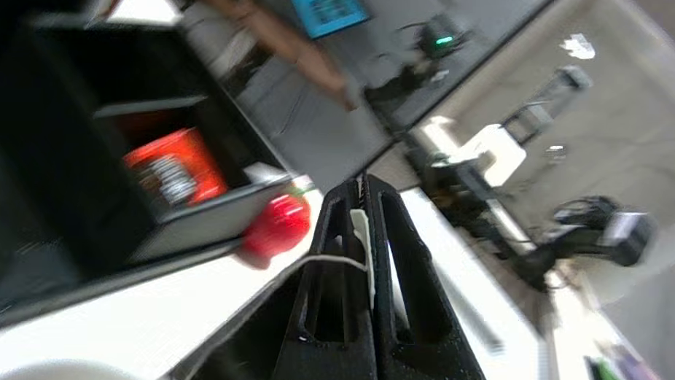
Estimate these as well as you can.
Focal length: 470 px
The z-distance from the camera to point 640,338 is 55.8 inches.
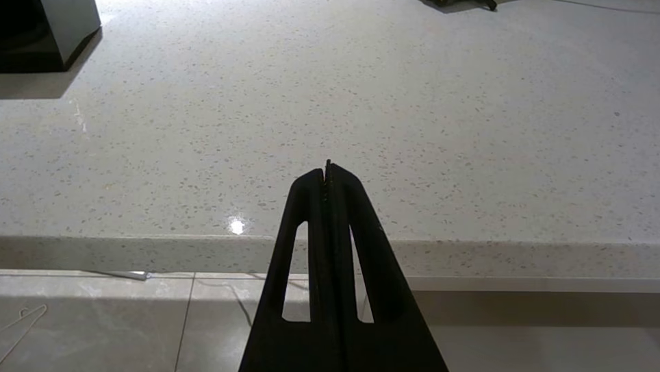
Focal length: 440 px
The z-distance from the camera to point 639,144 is 14.8 inches.
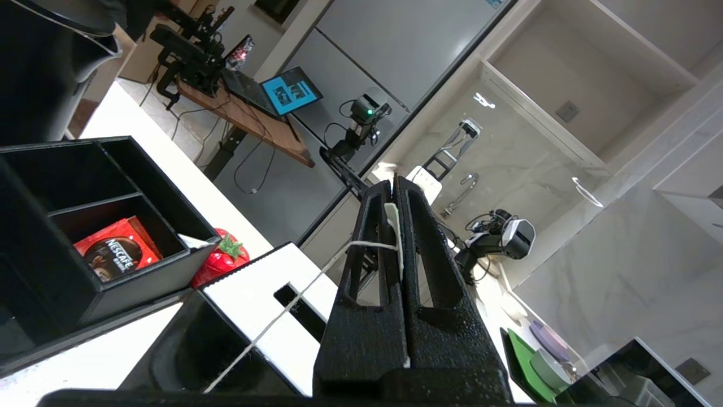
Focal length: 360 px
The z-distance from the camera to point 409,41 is 63.7 inches.
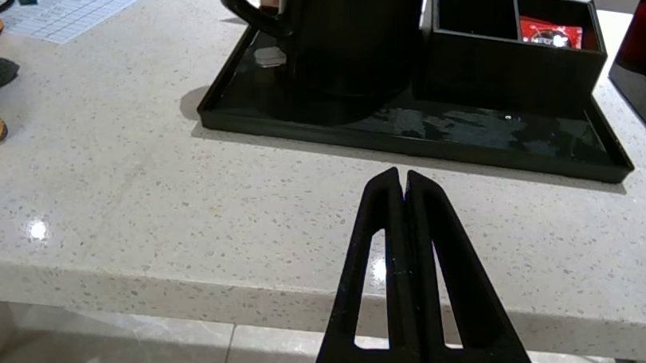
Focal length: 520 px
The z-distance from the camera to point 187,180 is 14.8 inches.
